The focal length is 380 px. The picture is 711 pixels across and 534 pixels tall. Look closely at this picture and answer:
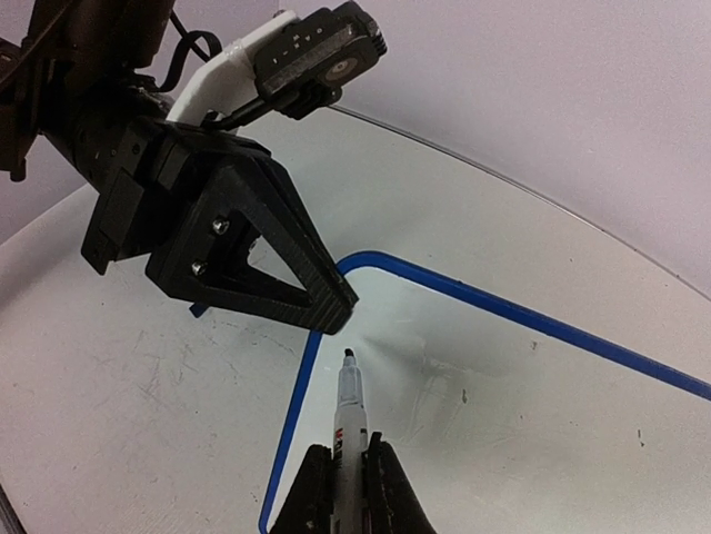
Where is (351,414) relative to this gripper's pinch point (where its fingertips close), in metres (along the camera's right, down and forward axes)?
(-0.001, -0.008, 0.012)

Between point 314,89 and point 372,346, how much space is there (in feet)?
0.374

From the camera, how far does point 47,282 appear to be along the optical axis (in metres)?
0.371

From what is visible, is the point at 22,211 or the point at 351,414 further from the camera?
the point at 22,211

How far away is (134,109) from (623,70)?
0.532 metres

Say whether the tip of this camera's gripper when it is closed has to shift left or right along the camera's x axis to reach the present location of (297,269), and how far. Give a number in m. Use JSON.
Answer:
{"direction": "left", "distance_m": 0.022}

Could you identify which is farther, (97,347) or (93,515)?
(97,347)

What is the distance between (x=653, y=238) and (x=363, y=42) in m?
0.560

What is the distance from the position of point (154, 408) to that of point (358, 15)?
1.060 feet

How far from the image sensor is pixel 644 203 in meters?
0.436

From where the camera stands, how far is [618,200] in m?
0.466

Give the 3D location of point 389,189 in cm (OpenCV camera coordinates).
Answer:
(5.6, -10.4, 50.3)

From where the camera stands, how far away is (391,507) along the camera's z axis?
64 mm

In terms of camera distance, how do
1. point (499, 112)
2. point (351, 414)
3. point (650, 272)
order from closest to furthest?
point (351, 414), point (650, 272), point (499, 112)

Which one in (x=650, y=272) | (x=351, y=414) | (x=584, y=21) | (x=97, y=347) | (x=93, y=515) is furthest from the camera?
(x=650, y=272)

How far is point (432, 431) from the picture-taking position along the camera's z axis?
16.2 cm

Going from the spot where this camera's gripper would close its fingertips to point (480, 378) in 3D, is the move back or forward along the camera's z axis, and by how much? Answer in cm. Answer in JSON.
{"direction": "forward", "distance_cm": 5.4}

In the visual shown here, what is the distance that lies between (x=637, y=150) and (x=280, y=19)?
20.11 inches

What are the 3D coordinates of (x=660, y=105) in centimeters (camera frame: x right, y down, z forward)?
(40.4, -21.0, 34.8)

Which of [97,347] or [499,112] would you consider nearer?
[97,347]

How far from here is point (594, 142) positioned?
17.53 inches

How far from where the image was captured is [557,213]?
496 millimetres

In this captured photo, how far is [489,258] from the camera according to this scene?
1.397 ft

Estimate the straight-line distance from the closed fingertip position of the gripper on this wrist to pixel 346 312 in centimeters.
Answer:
6.9

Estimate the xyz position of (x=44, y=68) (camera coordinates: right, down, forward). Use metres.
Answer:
(-0.155, -0.102, 0.135)

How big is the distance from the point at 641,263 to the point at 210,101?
0.564 metres

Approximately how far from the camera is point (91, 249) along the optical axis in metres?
0.130
